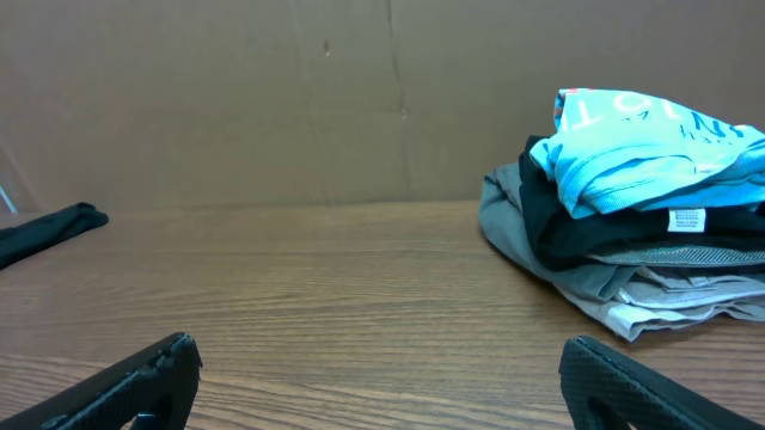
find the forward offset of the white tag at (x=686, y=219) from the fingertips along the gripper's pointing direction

0.200 m

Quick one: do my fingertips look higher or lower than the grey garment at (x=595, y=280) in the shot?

Lower

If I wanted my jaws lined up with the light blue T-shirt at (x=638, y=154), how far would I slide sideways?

Right 0.215 m

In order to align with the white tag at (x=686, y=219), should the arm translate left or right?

Right

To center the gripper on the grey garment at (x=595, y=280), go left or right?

Right

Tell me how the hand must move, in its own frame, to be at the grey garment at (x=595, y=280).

Right 0.182 m, down 0.116 m, forward 0.203 m

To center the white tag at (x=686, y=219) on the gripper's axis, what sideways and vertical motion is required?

Right 0.238 m, down 0.057 m

